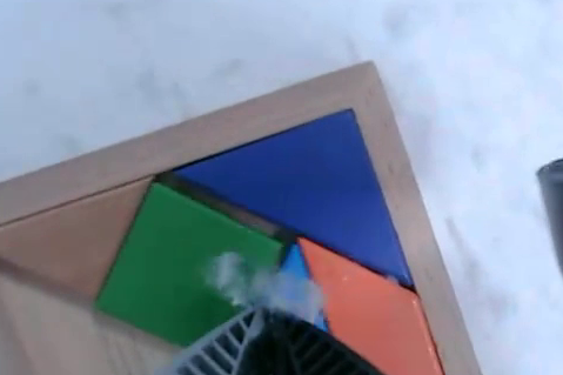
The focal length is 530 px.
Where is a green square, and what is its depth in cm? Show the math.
Location: (156, 289)
Edges: (160, 336), (219, 214)
Size in pixels = √((219 − 160)² + (336 − 214)²) = 136 px
Physical size ≈ 3.2 cm
Depth = focal length × physical size / size in pixels = 530 × 3.2 / 136 = 12.5 cm
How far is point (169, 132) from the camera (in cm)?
12.0
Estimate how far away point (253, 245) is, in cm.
12.2
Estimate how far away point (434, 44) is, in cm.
12.4
